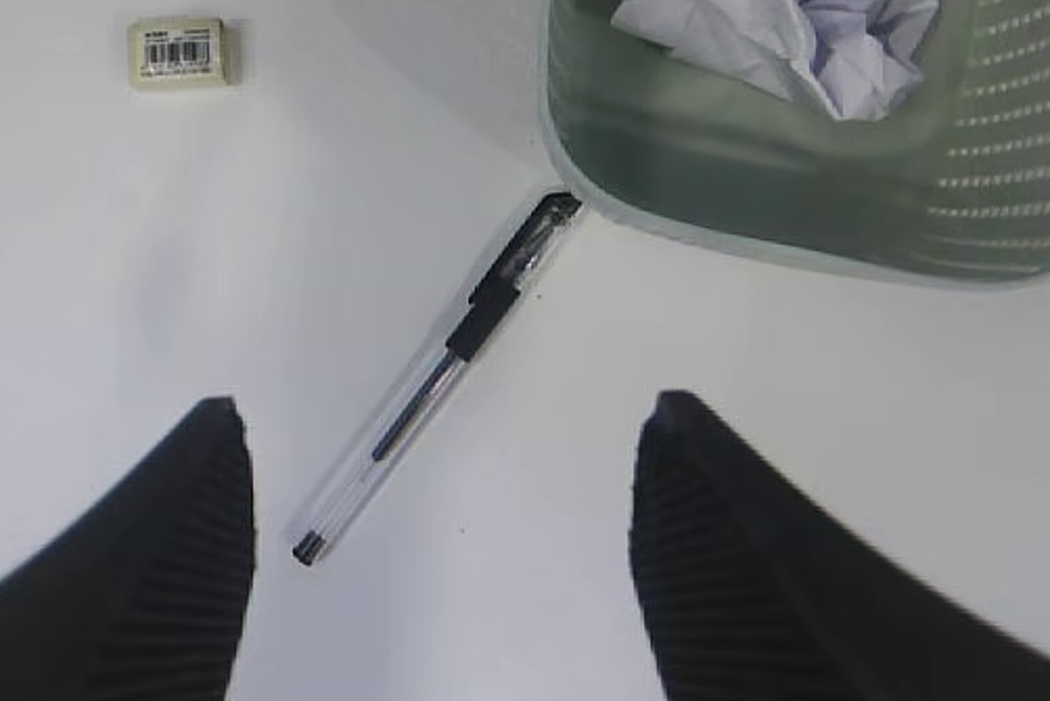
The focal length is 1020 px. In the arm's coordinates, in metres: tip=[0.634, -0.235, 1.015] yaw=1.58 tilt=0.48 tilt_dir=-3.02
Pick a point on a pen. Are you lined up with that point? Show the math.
Pen: pixel (494, 300)
Where the gripper would land: (461, 317)
Offset right in the picture ≈ 0.011 m
Offset up in the picture ≈ 0.006 m
Picture right, in the arm's axes = (cos(yaw), sin(yaw)) = (cos(1.58), sin(1.58)) = (-0.009, 1.000)
Picture up, in the arm's axes = (-sin(yaw), cos(yaw)) = (-1.000, -0.009)
Move = offset right · picture right + offset up · picture up = 0.011 · (-0.009, 1.000) + 0.006 · (-1.000, -0.009) = (-0.006, 0.011) m
Target = tip + move = (0.634, -0.235) + (-0.006, 0.011) = (0.628, -0.224) m
Length of the move = √((-0.006)² + 0.011²) = 0.013 m
Lined up (within 0.02 m)? 0.013 < 0.02, so yes
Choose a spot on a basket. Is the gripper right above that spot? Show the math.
Basket: pixel (756, 197)
Where the gripper would land: (461, 317)
Offset right in the picture ≈ 0.100 m
Offset up in the picture ≈ 0.040 m
Picture right, in the arm's axes = (cos(yaw), sin(yaw)) = (cos(1.58), sin(1.58)) = (-0.009, 1.000)
Picture up, in the arm's axes = (-sin(yaw), cos(yaw)) = (-1.000, -0.009)
Move = offset right · picture right + offset up · picture up = 0.100 · (-0.009, 1.000) + 0.040 · (-1.000, -0.009) = (-0.041, 0.100) m
Target = tip + move = (0.634, -0.235) + (-0.041, 0.100) = (0.593, -0.135) m
Length of the move = √((-0.041)² + 0.100²) = 0.108 m
Lined up (within 0.02 m)? 0.108 ≥ 0.02, so no
